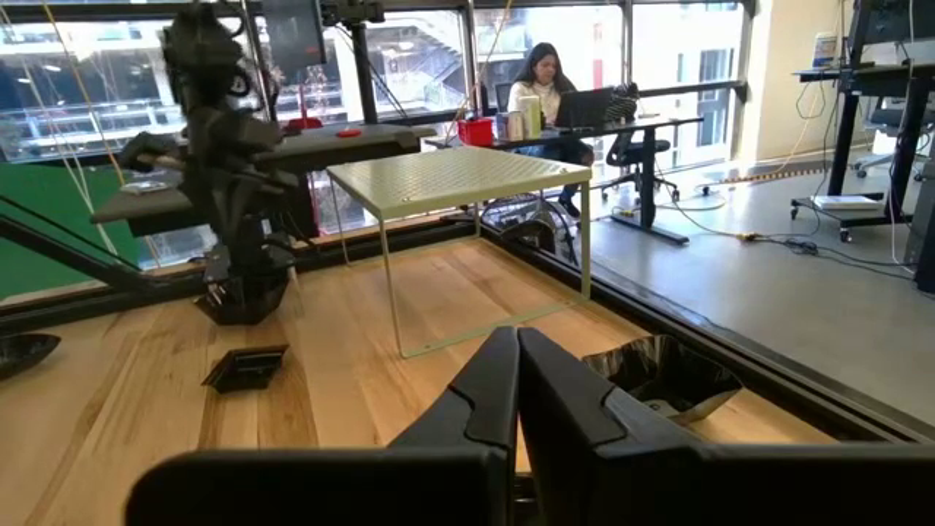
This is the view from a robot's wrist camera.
Query: how far is the dish at x=665, y=374 off the gripper centerline, left or right (inches)?
Result: 5.5 to the right
Query: how far in front of the tool tip is the dish at x=665, y=374, along the approach
In inches, please. Just the number.
Result: 9.1
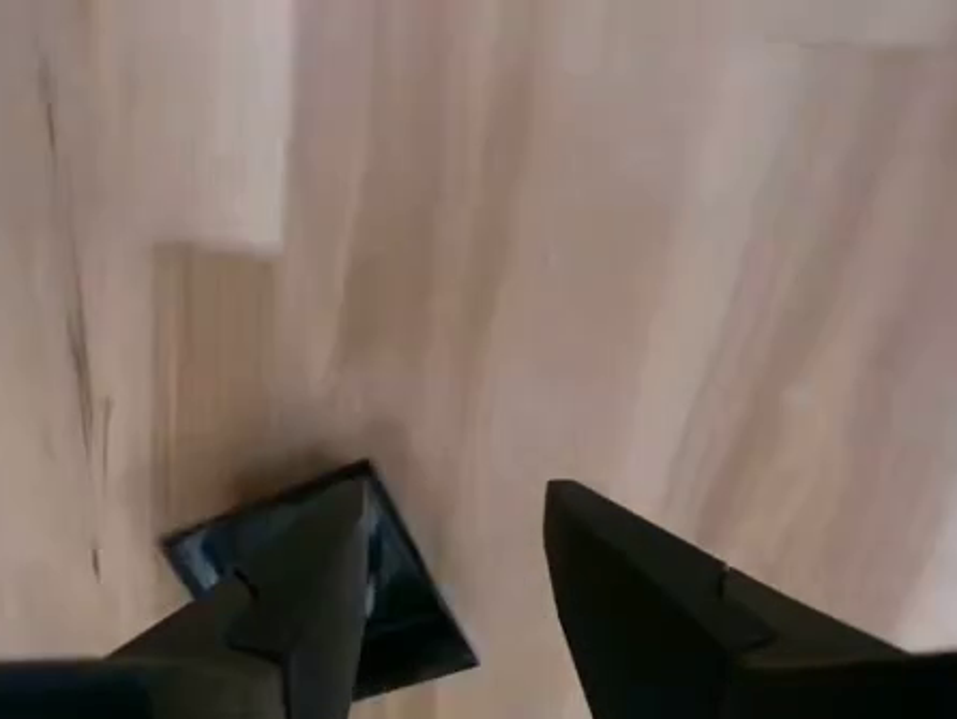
Query: how far is the small square black plate at x=406, y=623 off the gripper centerline, left or right (inches)?
Result: 0.4 to the left
Query: how far in front of the tool tip is the small square black plate at x=406, y=623, along the approach
In inches, please. Just the number.
Result: 1.9
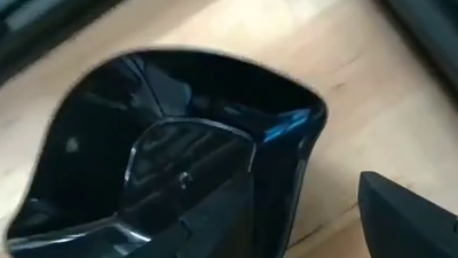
Query: how far is the rounded mini plate at x=149, y=161 off the gripper centerline, left or right (inches)?
Result: 2.2 to the left
Query: how far in front of the tool tip is the rounded mini plate at x=149, y=161, along the approach
In inches, please. Just the number.
Result: 0.8
